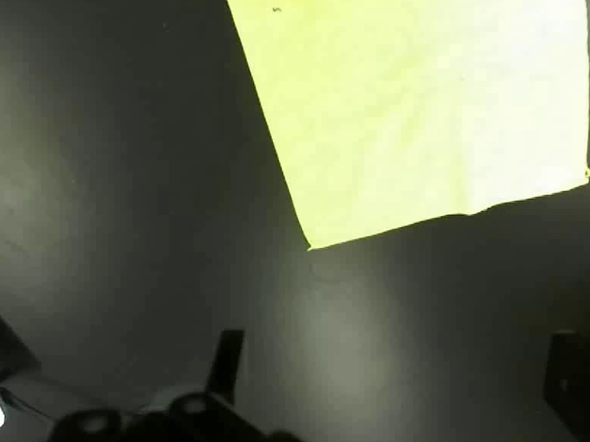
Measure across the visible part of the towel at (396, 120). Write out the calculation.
Physical span ≈ 37.5 cm
Endpoints: (266, 122), (589, 118)
Span in the image = √((589 - 266)² + (122 - 118)²) = 323 px
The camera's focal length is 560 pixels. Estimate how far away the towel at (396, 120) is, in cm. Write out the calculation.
Distance from the camera = focal length × physical span / span in the image = 560 × 37.5 / 323 = 65.0 cm
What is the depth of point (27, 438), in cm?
85.8
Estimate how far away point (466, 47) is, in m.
0.608
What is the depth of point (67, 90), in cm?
61.4
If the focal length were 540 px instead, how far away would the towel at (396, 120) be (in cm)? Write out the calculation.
Distance from the camera = focal length × physical span / span in the image = 540 × 37.5 / 323 = 62.7 cm
